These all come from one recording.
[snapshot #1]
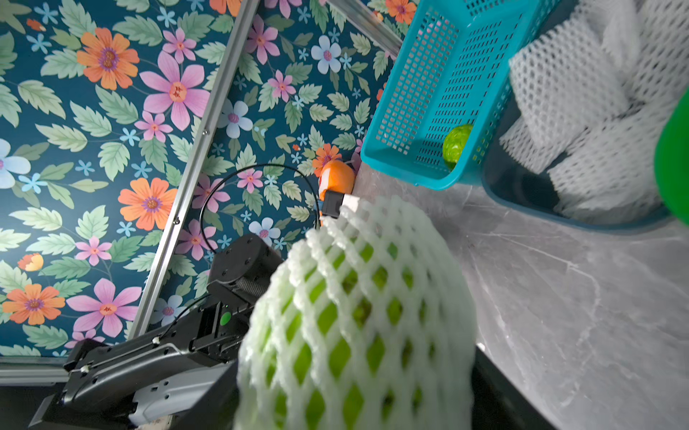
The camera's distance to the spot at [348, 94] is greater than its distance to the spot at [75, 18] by 0.279 m.
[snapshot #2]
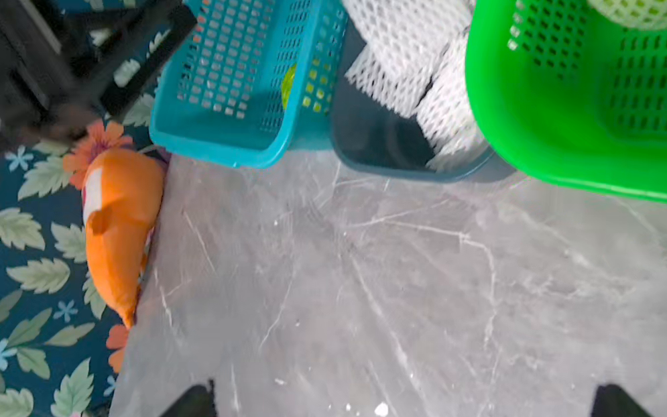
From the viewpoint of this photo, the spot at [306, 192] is 0.474 m away.
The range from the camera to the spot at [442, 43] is 0.311 m.
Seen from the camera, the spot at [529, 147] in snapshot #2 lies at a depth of 0.202 m.
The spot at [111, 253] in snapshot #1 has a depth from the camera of 0.562 m.
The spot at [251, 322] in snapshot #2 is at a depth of 0.509 m.
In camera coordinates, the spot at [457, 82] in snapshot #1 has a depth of 0.463 m.
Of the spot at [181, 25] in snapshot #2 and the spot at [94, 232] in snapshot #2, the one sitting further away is the spot at [94, 232] in snapshot #2.
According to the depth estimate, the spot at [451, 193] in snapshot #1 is 0.408 m from the camera.
